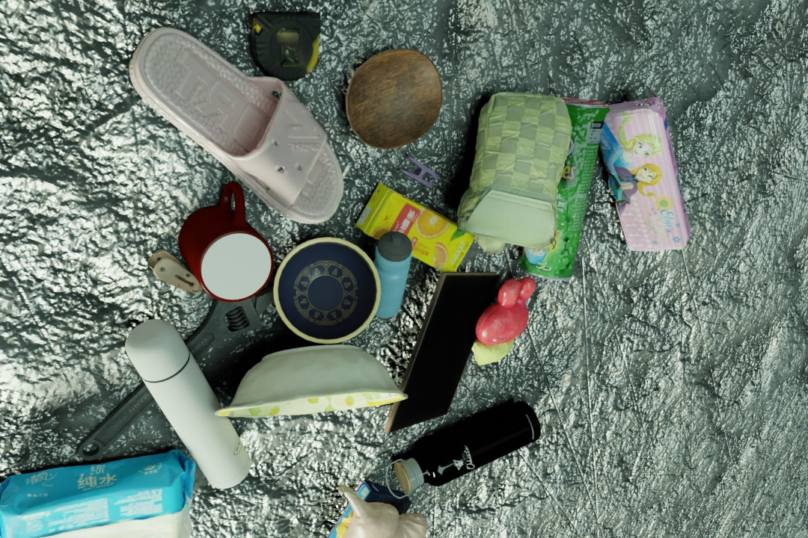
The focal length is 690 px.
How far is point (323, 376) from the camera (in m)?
0.72
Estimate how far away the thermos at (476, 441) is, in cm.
94.9
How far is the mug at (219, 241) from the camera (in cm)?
66.7
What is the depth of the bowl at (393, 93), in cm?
72.7
